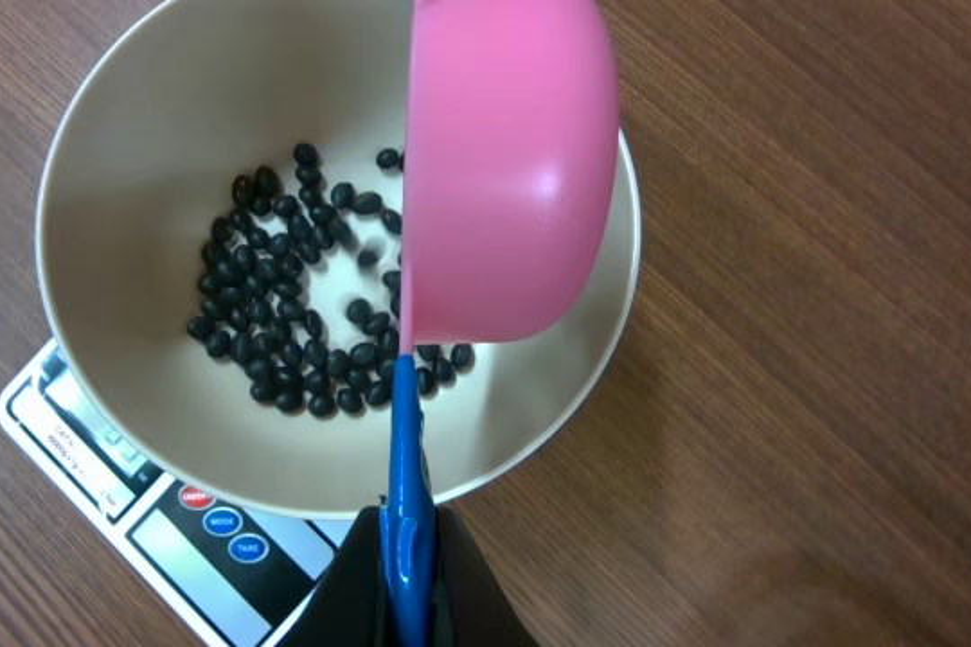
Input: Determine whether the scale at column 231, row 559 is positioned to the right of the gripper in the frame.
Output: Nope
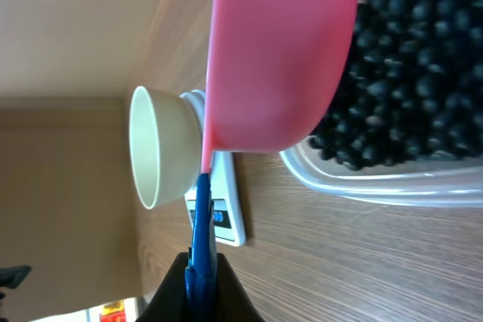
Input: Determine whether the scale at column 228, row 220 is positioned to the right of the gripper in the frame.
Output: Yep
